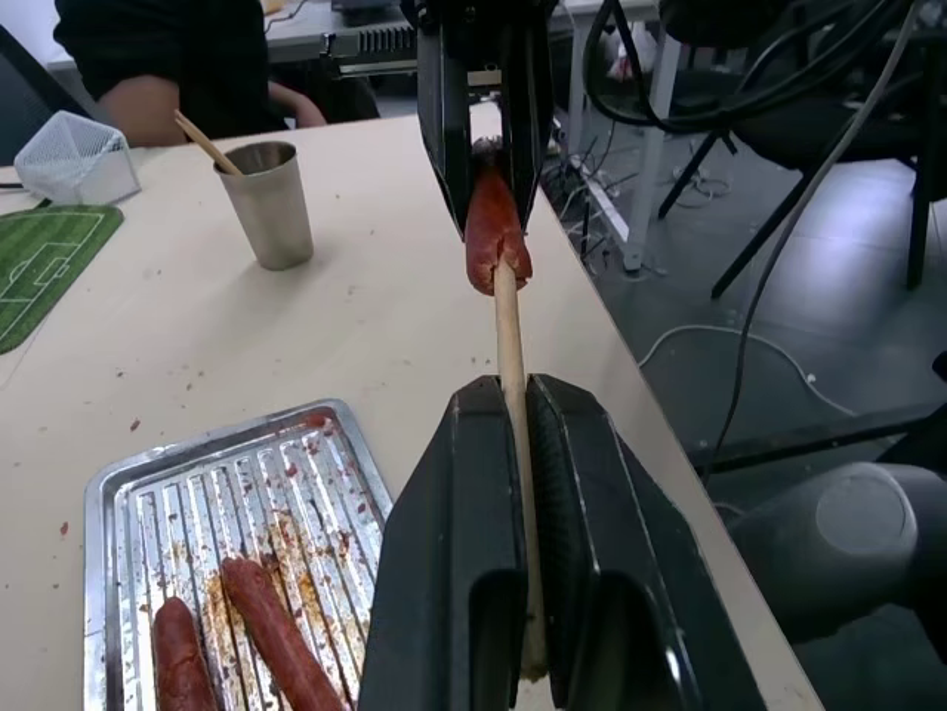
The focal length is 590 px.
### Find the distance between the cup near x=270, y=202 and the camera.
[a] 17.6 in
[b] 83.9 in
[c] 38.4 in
a

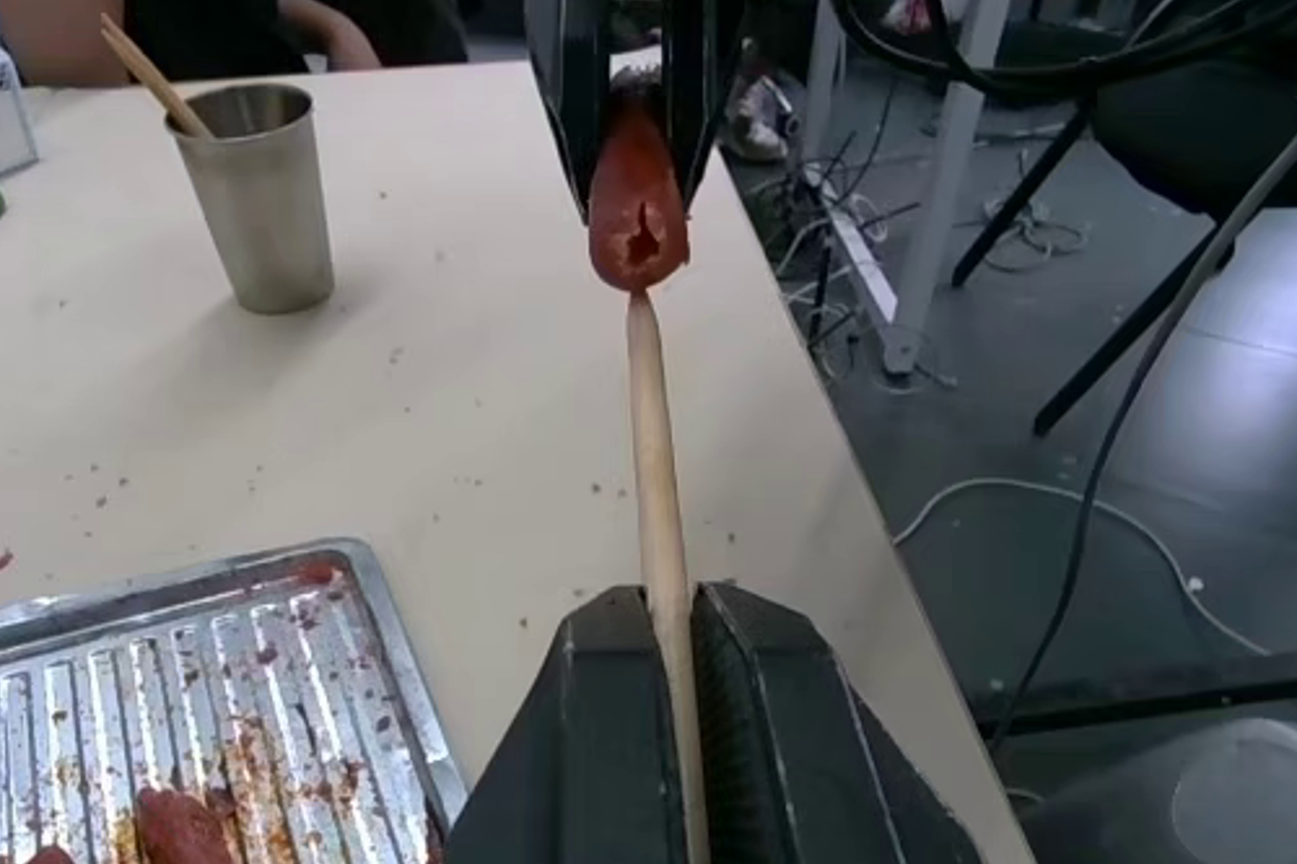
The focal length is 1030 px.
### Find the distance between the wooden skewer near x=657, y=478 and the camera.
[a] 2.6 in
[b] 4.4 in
b

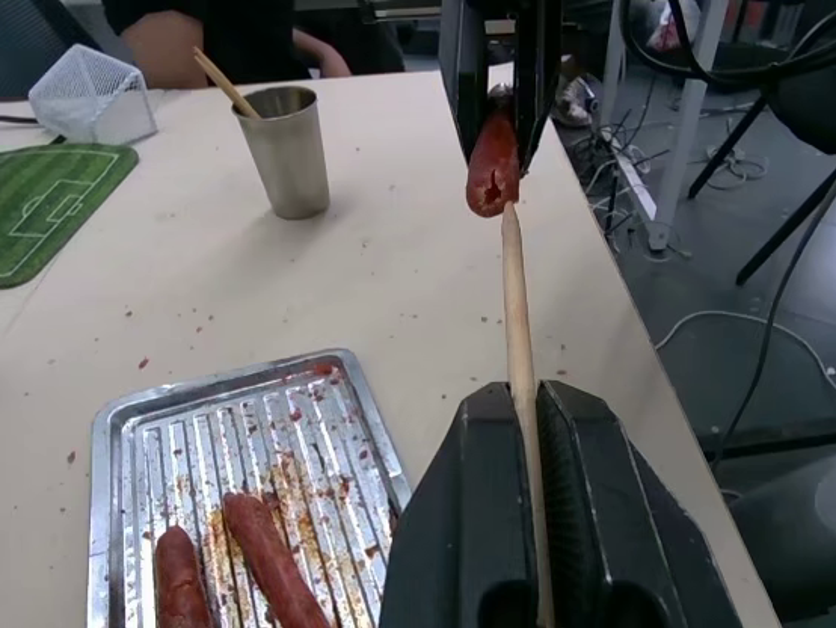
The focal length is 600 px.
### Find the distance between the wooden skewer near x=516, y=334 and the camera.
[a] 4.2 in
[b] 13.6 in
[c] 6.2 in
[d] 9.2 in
a

